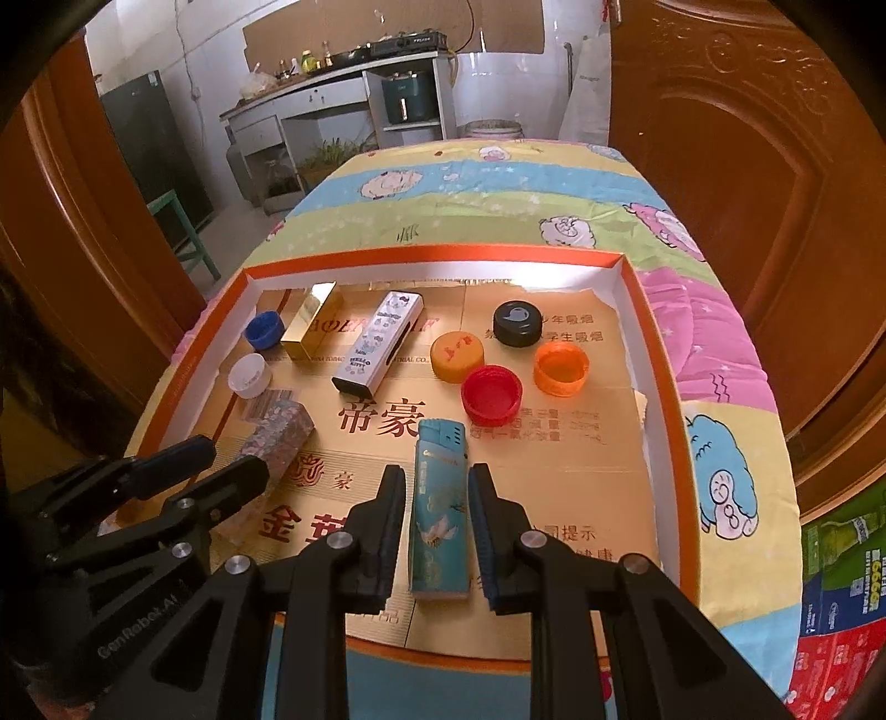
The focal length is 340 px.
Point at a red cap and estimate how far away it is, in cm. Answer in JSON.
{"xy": [492, 395], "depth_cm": 17.0}
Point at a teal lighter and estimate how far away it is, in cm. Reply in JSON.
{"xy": [439, 513], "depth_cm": 12.8}
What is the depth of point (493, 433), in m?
0.164
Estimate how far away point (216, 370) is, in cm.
21.9
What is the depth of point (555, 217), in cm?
28.3
